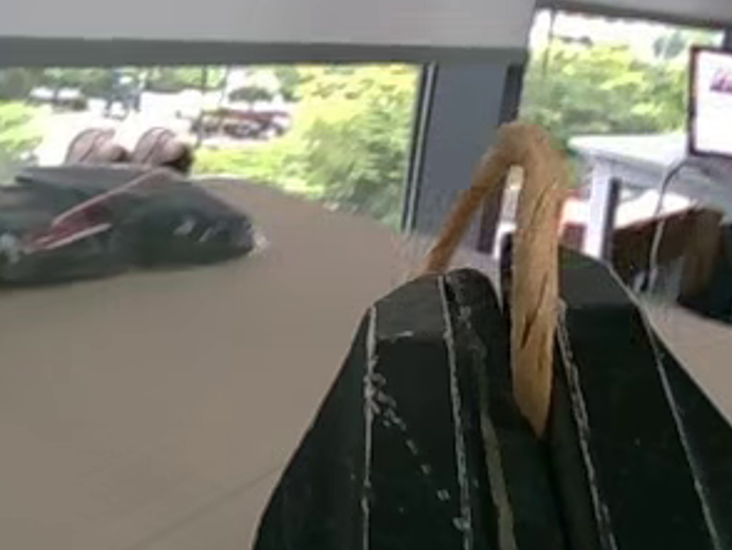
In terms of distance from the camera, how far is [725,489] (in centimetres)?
6.3

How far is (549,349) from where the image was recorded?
0.07 meters

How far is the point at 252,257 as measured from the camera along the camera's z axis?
0.74 meters

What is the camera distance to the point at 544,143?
0.288 ft

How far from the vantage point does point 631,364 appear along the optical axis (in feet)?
0.23

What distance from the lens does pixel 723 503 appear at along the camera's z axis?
0.204 ft

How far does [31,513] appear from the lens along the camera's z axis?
1.307ft

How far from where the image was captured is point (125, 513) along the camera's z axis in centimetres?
40.5

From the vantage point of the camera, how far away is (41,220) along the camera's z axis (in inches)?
24.44
